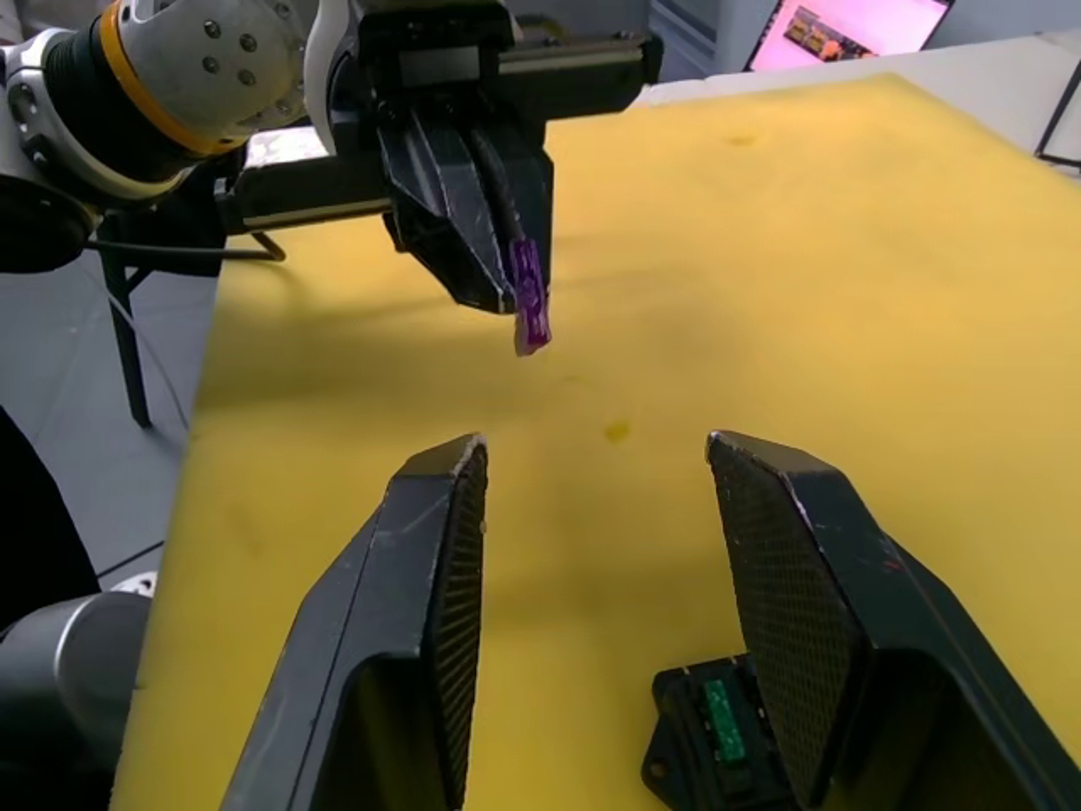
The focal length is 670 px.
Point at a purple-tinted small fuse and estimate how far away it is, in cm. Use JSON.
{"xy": [531, 321], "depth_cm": 11.4}
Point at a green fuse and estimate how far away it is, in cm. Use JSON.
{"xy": [730, 742], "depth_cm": 17.0}
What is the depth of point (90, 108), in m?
0.243
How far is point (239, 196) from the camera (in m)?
0.165
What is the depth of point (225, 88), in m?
0.235
